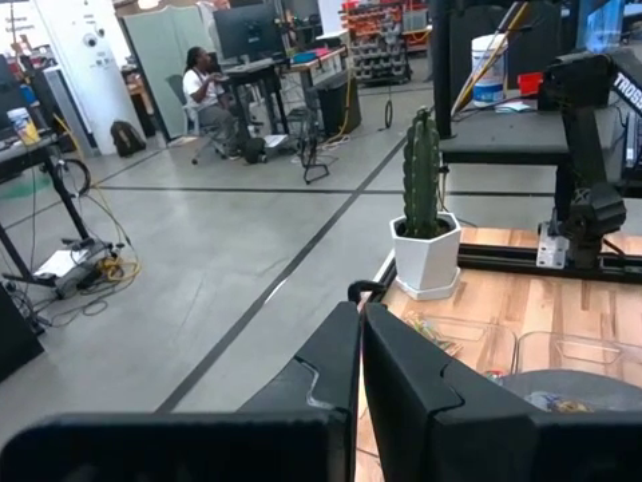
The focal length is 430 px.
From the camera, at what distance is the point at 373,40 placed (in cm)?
554.9

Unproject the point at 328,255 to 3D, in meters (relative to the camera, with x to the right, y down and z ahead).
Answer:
(0.047, 0.090, 2.791)

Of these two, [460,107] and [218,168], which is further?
[218,168]

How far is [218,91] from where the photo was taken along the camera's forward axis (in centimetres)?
488.1

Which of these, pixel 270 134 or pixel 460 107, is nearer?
pixel 460 107

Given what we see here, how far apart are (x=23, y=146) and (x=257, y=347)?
2.045 metres

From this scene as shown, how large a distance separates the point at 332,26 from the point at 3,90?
3898mm

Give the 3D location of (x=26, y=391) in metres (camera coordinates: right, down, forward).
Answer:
(-1.517, 0.774, 2.191)

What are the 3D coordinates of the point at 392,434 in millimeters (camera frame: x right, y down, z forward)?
(12, 33, 74)

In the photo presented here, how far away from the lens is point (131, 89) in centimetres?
563.6

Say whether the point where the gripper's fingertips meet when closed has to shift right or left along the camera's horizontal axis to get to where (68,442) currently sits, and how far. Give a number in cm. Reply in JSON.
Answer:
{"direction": "left", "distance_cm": 3.0}

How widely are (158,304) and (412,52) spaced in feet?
16.625

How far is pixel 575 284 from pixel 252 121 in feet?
14.825

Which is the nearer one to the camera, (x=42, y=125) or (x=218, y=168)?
(x=42, y=125)

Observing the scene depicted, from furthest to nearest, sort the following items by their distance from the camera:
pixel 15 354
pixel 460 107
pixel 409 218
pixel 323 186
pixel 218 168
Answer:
pixel 218 168 > pixel 323 186 > pixel 15 354 > pixel 460 107 > pixel 409 218

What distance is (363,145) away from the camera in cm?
463.9

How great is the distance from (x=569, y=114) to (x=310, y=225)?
2.525 m

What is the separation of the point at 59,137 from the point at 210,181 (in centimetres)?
182.7

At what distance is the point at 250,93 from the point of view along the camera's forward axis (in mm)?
4785

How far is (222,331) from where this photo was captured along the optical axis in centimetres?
231.6

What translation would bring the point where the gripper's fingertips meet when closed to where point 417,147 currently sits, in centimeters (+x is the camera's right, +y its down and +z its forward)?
(16.5, -18.8, 67.4)

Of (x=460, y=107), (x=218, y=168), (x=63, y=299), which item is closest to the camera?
(x=460, y=107)

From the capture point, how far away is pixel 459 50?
4.819 ft

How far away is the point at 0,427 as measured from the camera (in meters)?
2.005

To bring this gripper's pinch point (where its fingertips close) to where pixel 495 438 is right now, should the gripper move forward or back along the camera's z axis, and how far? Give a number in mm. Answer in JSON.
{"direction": "back", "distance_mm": 69}

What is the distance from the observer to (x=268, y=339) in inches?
86.04

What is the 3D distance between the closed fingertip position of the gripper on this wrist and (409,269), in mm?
799
